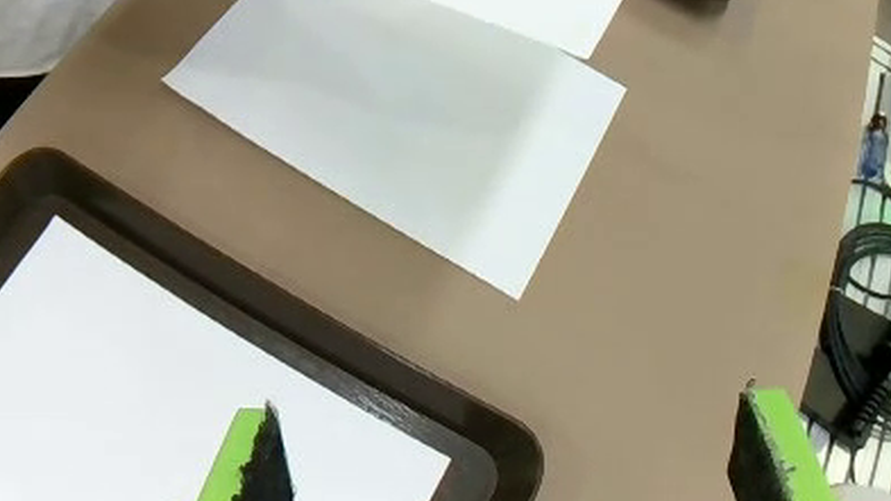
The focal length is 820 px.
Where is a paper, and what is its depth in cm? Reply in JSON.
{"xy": [459, 128], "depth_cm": 60.2}
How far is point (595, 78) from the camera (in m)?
0.655
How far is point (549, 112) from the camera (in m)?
0.627
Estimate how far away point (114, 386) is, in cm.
45.3
